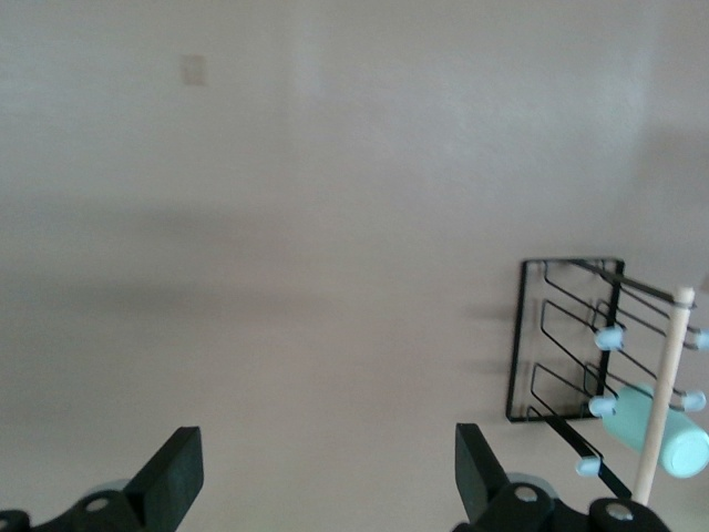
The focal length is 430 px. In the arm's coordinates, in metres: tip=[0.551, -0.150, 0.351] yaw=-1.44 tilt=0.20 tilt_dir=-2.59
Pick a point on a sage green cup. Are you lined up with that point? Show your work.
Sage green cup: at (668, 438)
Spot straight below the gripper: (324, 245)
Offset right in the picture ≈ 0.326 m
Offset up in the picture ≈ -0.168 m
Picture right, in the arm's axes = (cos(yaw), sin(yaw)) = (cos(-1.44), sin(-1.44)) = (0.130, -0.991)
Picture up, in the arm's axes = (-sin(yaw), cos(yaw)) = (0.991, 0.130)
Move = offset right × picture right + offset up × picture up = 0.326 × (0.130, -0.991) + (-0.168) × (0.991, 0.130) = (-0.124, -0.345) m
New position = tip + move = (0.551, -0.150) + (-0.124, -0.345) = (0.427, -0.495) m
Length of the move = √((-0.124)² + (-0.345)²) = 0.367 m
Lined up (within 0.02 m)? 0.367 ≥ 0.02, so no
